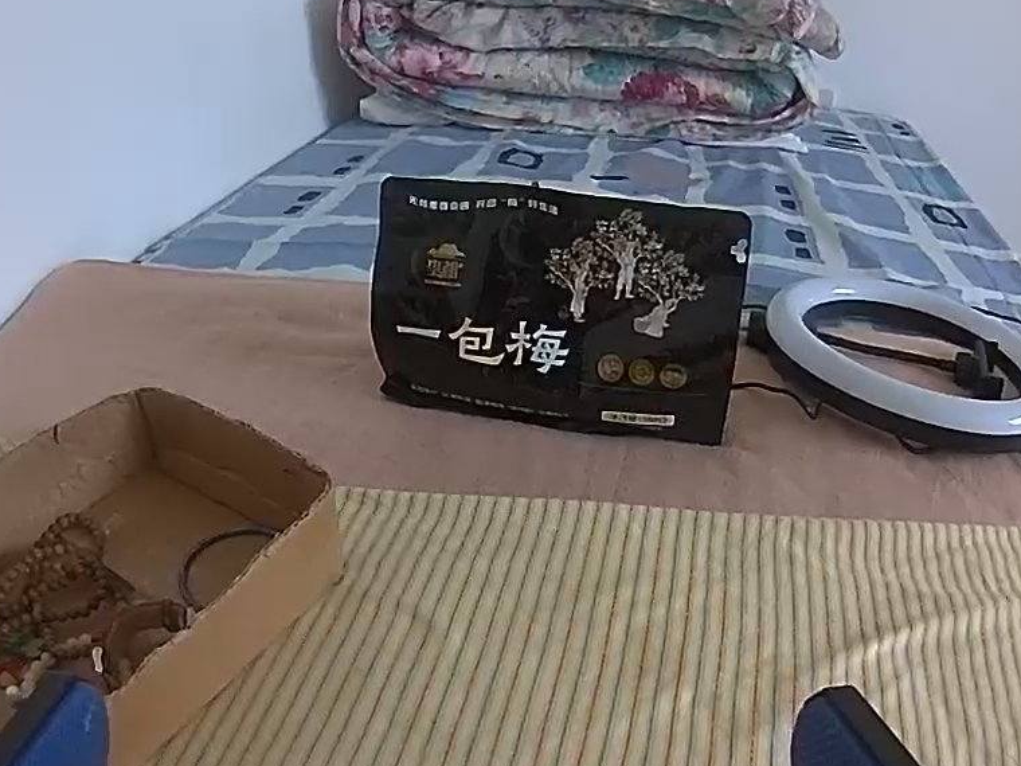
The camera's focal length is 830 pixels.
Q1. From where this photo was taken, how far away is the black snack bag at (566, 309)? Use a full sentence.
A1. The depth of the black snack bag at (566, 309) is 50.5 centimetres.

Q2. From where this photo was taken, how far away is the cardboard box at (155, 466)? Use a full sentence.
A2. The depth of the cardboard box at (155, 466) is 49.3 centimetres.

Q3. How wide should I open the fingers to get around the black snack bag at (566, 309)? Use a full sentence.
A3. Edge to edge, the black snack bag at (566, 309) spans 14.6 centimetres.

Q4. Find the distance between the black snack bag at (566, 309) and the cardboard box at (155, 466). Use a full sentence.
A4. Between the black snack bag at (566, 309) and the cardboard box at (155, 466), the distance is 27.4 centimetres.

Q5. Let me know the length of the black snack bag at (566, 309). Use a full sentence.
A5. The longest measurement of the black snack bag at (566, 309) is around 23.2 centimetres.

